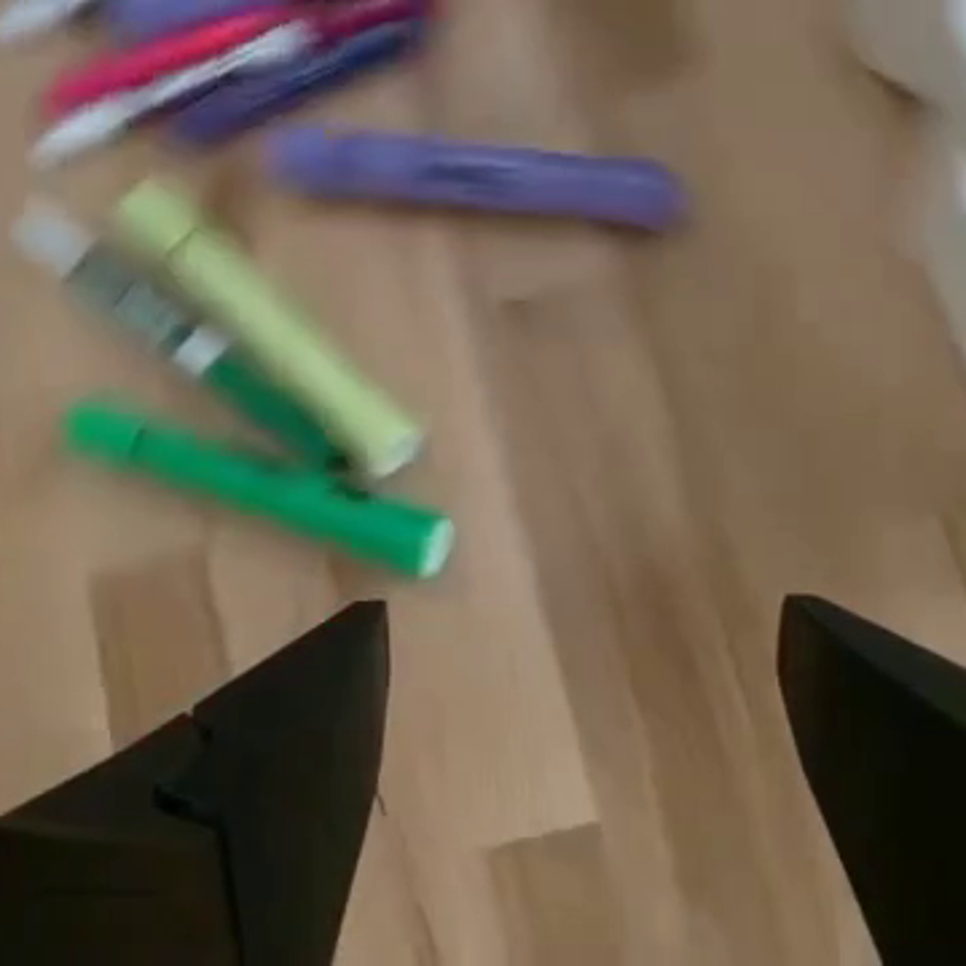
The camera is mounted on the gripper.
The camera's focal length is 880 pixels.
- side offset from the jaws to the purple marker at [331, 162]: 6.3cm left
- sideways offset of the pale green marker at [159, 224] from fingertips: 11.6cm left
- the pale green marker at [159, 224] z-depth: 25.8cm
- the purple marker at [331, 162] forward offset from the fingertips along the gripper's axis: 16.9cm
